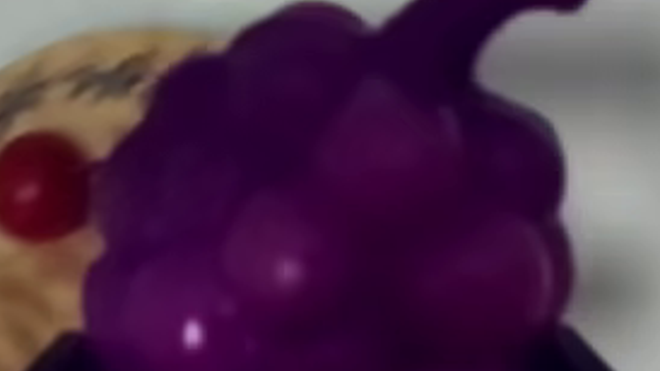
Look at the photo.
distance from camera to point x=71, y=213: 38.6 centimetres.
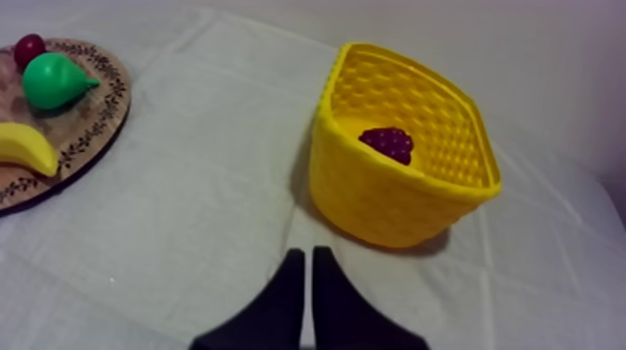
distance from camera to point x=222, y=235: 29.2 centimetres.
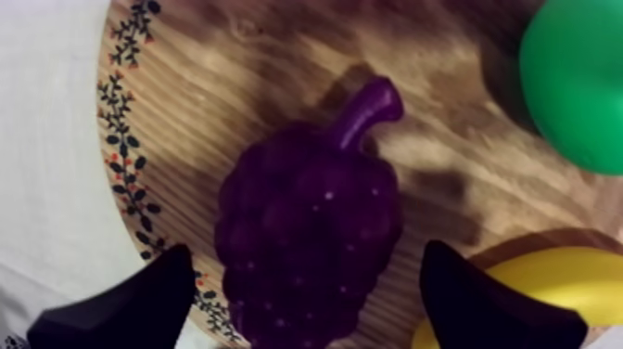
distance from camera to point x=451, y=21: 12.1 centimetres.
